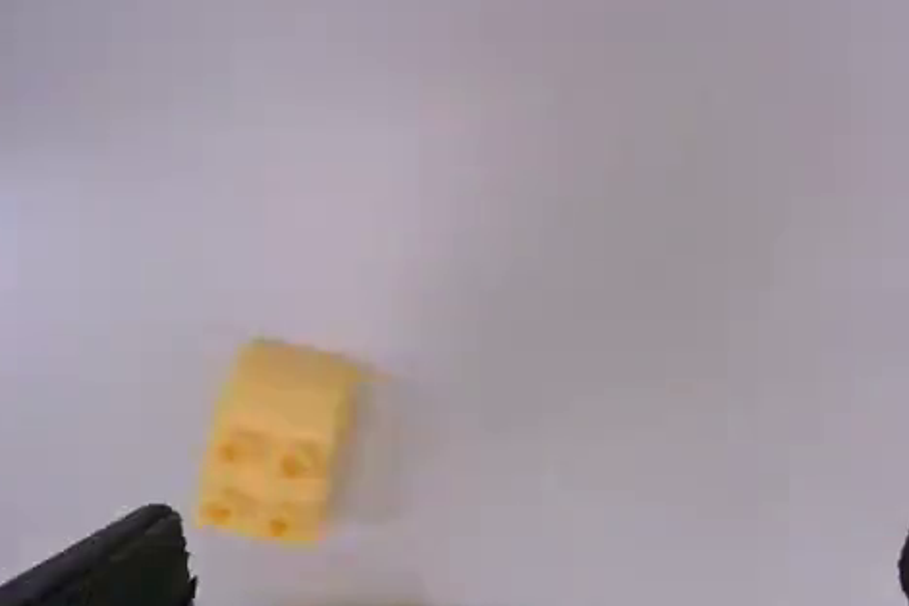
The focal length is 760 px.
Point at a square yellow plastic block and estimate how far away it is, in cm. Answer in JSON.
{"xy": [286, 398], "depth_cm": 19.1}
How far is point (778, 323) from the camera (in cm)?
20.9
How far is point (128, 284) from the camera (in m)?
0.21
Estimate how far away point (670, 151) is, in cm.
20.4
